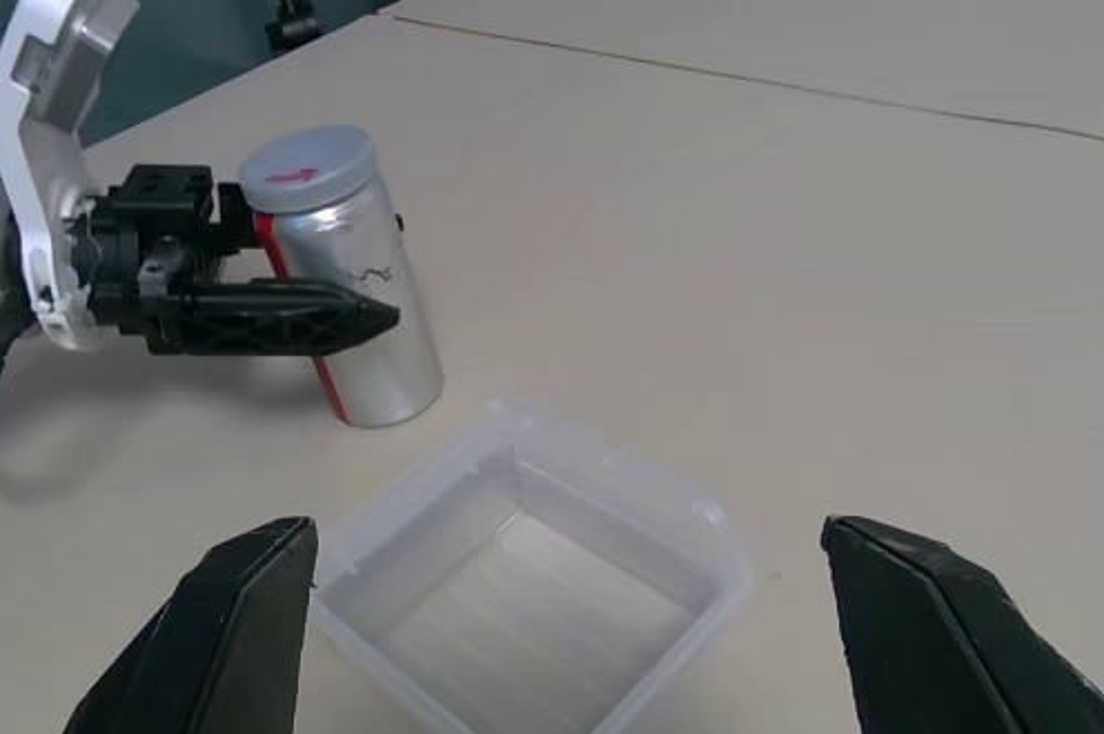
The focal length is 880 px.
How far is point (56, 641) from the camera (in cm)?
31.8
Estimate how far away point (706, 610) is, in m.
0.258
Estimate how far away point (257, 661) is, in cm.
9.6
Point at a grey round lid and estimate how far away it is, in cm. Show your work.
Pixel: (303, 170)
Opposite edges: (242, 186), (371, 153)
Size in the image = √((371 − 242)² + (186 − 153)²) = 133 px
Physical size ≈ 4.9 cm
Distance from the camera = focal length × physical size ÷ size in the image = 880 × 4.9 ÷ 133 = 32.4 cm
